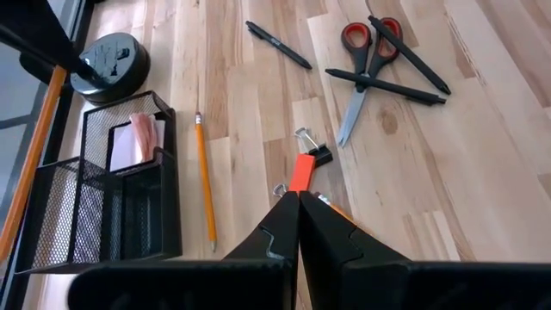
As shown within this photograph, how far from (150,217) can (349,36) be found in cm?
35.7

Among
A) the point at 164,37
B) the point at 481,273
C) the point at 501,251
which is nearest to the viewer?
the point at 481,273

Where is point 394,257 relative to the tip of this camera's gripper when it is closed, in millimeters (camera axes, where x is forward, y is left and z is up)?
(-50, -15, -3)

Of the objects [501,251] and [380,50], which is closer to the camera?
[501,251]

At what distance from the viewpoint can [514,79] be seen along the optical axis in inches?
12.52

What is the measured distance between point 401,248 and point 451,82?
8.21 inches

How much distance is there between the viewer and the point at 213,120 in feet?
1.267

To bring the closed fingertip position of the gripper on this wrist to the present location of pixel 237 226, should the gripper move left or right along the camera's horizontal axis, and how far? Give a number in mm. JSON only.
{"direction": "left", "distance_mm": 57}

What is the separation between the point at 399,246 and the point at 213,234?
0.201 metres

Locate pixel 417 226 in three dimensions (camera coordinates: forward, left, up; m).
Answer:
(0.283, -0.143, -0.070)

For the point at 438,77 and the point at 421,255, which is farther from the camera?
the point at 438,77

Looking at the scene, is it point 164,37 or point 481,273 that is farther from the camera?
point 164,37

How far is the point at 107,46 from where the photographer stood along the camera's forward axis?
1.482ft

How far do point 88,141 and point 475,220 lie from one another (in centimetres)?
48.1

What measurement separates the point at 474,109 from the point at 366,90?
0.402 ft

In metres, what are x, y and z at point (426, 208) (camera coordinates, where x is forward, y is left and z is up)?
(0.287, -0.155, -0.053)

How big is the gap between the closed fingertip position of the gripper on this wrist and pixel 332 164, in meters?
0.224

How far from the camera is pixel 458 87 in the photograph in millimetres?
329

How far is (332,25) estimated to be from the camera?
1.335ft

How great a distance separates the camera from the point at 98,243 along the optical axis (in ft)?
0.974

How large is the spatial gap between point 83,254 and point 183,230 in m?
0.101

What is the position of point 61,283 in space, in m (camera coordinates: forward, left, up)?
(0.339, 0.265, -0.155)

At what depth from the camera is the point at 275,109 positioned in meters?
0.372

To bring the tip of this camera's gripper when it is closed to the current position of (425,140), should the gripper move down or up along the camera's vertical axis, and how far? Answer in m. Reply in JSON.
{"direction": "up", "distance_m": 0.038}

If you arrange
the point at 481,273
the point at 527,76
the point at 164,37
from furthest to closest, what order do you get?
the point at 164,37, the point at 527,76, the point at 481,273

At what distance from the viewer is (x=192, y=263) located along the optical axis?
0.036 m

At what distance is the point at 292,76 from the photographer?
38.7 cm
